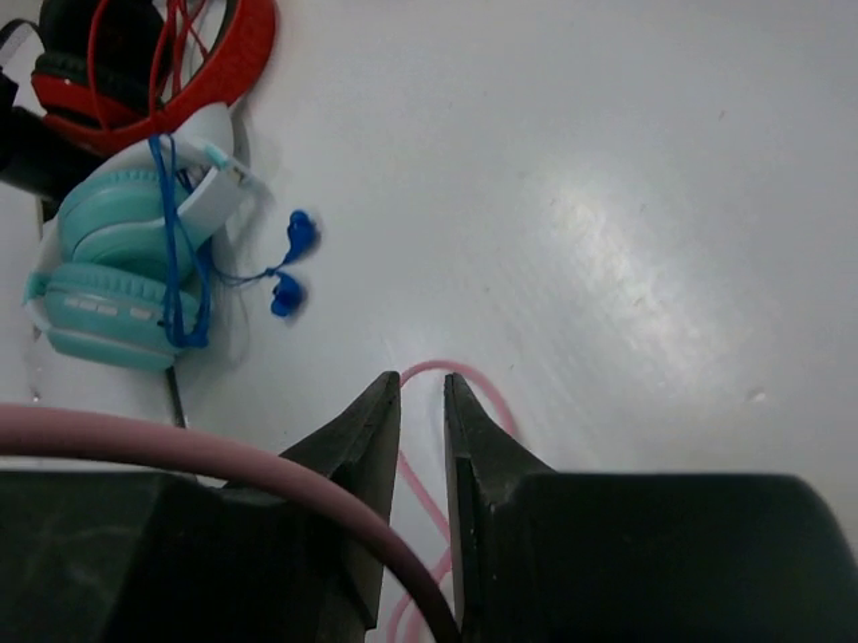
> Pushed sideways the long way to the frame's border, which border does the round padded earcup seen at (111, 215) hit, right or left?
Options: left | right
right
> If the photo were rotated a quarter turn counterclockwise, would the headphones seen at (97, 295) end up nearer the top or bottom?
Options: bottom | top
bottom
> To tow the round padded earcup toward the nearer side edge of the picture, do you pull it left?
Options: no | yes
yes
